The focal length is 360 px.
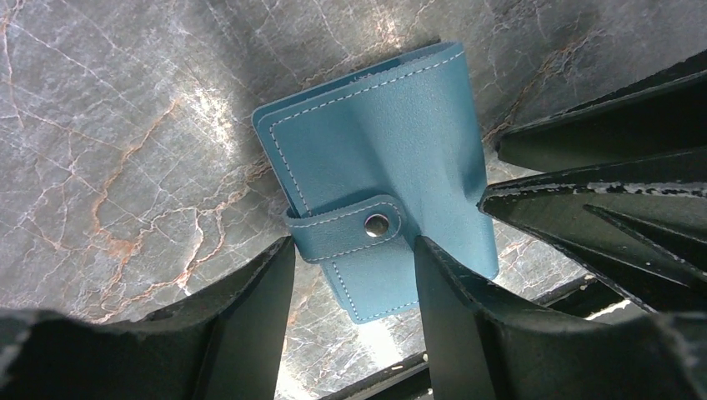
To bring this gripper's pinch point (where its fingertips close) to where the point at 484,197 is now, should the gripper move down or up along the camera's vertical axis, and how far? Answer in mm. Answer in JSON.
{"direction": "up", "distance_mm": 20}

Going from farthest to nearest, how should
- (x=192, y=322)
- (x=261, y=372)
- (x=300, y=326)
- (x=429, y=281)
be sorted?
1. (x=300, y=326)
2. (x=429, y=281)
3. (x=261, y=372)
4. (x=192, y=322)

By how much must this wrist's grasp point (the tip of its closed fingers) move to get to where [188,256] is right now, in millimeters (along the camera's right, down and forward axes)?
(-71, 5, 6)

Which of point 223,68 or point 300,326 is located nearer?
point 223,68

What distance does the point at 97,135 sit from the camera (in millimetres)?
128

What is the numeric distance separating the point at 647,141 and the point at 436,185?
0.071 m

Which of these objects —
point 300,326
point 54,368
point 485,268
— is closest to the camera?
point 54,368

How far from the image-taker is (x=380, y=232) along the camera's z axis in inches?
5.48

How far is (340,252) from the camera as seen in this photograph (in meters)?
0.142

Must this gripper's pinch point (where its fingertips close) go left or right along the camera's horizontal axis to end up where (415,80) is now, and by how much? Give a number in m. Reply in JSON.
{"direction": "right", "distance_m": 0.020}

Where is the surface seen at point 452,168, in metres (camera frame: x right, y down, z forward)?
(0.035, -0.012, 0.135)

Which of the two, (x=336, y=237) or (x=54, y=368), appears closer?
(x=54, y=368)

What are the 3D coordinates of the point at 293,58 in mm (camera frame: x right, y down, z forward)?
(-23, -50, 127)

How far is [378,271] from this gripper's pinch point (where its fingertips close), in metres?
0.015

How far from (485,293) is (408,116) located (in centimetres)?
6.3

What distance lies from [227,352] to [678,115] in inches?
5.56

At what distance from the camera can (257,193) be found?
147 millimetres

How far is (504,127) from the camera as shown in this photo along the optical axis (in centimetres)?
15.1

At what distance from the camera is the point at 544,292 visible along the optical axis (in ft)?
0.654

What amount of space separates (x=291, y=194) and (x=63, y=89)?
8.3cm

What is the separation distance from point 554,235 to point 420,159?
54 millimetres

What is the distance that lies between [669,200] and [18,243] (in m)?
0.221

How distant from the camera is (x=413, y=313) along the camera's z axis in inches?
7.51

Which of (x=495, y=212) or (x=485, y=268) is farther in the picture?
(x=485, y=268)

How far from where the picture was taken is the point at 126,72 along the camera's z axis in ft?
0.396

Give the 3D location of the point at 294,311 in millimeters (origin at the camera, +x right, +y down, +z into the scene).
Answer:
(-32, 54, 177)

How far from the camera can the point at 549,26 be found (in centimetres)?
13.5
